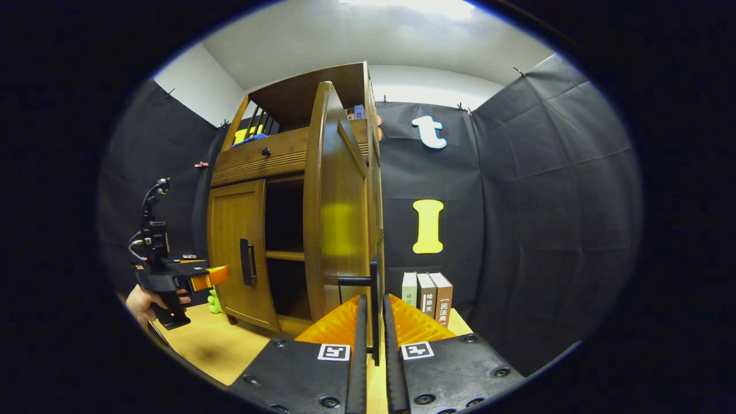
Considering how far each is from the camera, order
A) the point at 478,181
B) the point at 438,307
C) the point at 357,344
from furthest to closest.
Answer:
the point at 478,181 > the point at 438,307 > the point at 357,344

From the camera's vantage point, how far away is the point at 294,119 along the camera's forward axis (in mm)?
883

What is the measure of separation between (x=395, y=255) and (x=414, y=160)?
0.597 metres

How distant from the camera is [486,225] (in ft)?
2.915

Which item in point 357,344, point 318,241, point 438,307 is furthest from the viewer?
point 438,307

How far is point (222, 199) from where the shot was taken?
46.2cm

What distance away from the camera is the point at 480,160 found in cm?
94.9

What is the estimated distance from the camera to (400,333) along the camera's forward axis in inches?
3.02

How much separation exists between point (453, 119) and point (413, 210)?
2.514 feet

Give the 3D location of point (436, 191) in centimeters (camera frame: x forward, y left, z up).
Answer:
(95.6, -36.7, 12.2)

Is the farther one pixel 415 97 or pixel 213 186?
pixel 415 97

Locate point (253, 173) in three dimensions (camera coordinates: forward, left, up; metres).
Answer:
(0.453, 0.341, 0.127)

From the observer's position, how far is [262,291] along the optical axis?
41.5 cm

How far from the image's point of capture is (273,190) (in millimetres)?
553

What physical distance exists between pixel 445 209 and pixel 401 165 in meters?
0.367

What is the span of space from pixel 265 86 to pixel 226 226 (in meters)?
0.716

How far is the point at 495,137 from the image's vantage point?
787 mm

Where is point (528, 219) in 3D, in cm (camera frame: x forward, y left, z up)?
(59.1, -70.0, -4.0)

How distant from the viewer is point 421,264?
36.75 inches

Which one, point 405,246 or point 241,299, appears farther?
point 405,246

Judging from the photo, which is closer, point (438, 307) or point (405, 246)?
point (438, 307)

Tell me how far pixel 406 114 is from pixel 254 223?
3.621 ft

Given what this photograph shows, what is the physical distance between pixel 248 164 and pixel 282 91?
50.5 centimetres
